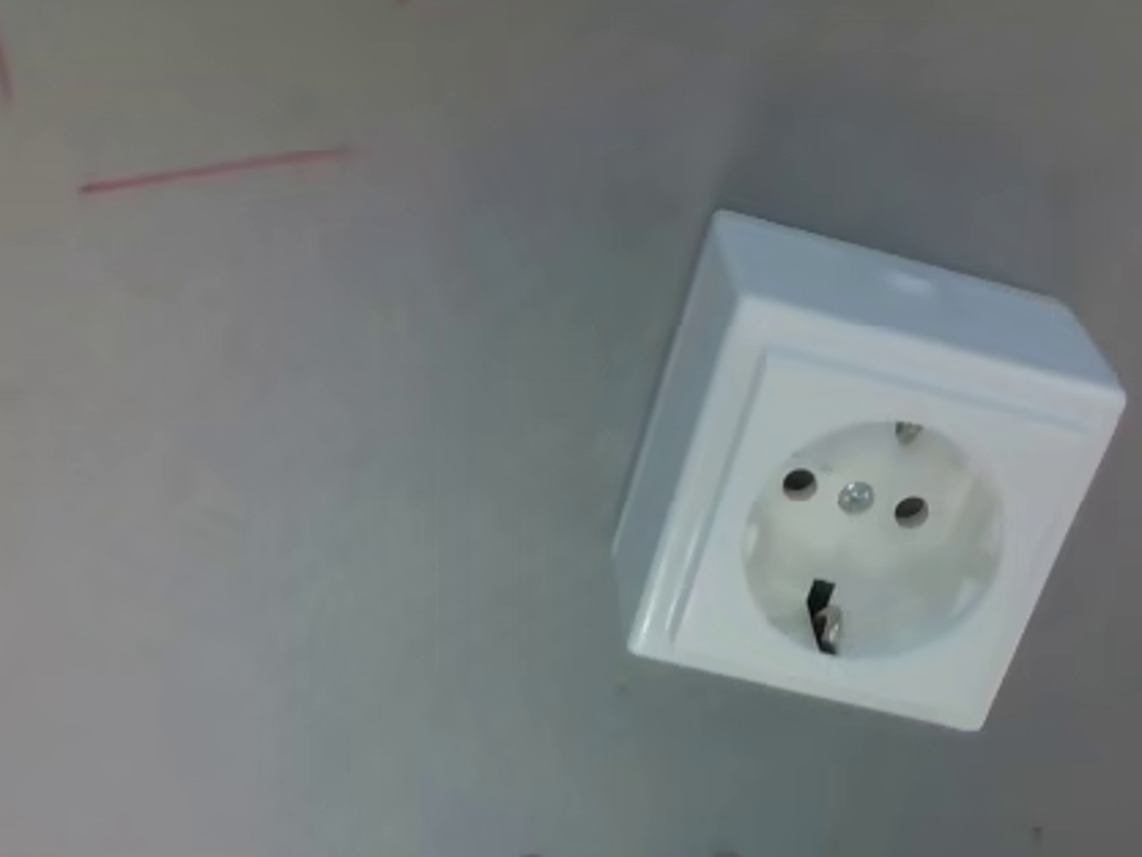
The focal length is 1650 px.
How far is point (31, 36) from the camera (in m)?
0.272
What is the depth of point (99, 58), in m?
0.274
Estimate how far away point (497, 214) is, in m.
0.286
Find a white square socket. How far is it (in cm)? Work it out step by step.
Pixel: (880, 428)
Opposite edges: (809, 694), (924, 266)
Size in the image = sqrt((924 - 809)**2 + (694 - 266)**2) = 443 px
True size ~ 7.3 cm
Distance = focal length * true size / size in the image = 1650 * 7.3 / 443 = 27.2 cm
